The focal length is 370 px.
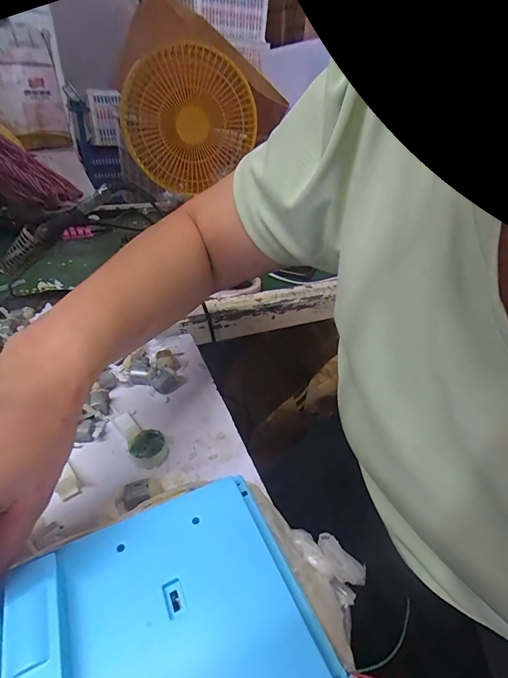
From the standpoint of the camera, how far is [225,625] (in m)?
0.19

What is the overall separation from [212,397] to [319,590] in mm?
220

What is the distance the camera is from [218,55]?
563 millimetres

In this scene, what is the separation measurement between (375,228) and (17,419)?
0.23m

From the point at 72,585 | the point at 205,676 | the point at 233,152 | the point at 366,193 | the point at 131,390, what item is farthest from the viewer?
the point at 233,152

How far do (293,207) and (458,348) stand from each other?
140 millimetres

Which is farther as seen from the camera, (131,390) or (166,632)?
(131,390)

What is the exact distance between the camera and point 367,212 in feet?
0.77

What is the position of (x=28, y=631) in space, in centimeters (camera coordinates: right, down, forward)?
(-10.4, 13.5, 17.3)

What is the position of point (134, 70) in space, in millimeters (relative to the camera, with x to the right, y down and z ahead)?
(-175, -393, 548)

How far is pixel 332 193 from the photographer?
0.808 ft

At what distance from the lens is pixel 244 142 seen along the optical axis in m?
0.65

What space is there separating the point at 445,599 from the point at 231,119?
68.4 cm

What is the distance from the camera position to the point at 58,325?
22.0cm

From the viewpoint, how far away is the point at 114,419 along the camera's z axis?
14.74 inches

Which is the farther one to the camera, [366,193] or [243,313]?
[243,313]

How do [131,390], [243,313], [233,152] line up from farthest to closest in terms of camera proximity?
[233,152] → [243,313] → [131,390]

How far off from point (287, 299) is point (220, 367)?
0.28 metres

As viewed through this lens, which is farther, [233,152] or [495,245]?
[233,152]

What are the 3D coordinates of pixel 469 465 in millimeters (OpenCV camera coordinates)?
(114, 66, 197)

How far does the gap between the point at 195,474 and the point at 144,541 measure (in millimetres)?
110

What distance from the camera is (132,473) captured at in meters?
0.33

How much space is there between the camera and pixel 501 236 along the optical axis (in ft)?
0.57
